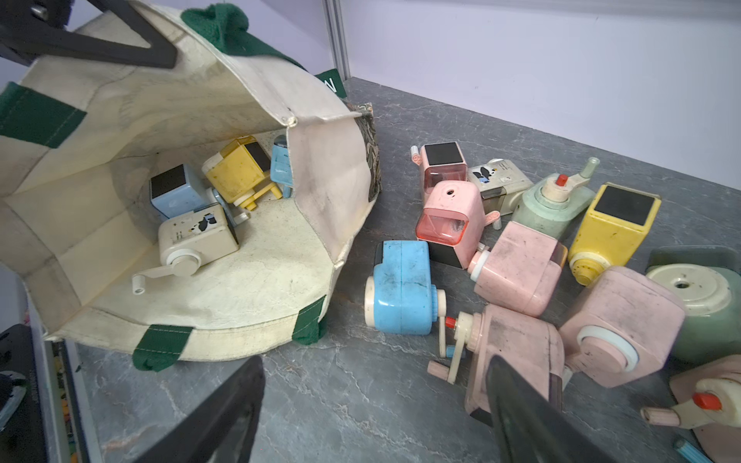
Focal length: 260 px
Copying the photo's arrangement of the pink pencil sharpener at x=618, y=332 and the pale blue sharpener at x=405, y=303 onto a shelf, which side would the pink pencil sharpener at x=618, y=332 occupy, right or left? right
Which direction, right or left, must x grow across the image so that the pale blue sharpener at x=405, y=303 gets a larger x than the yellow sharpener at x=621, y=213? left
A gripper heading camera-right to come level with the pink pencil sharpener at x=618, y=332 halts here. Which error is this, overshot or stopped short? stopped short
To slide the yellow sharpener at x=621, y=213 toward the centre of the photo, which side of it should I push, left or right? right
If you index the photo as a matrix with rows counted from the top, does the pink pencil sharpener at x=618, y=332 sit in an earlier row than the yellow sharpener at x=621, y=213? no
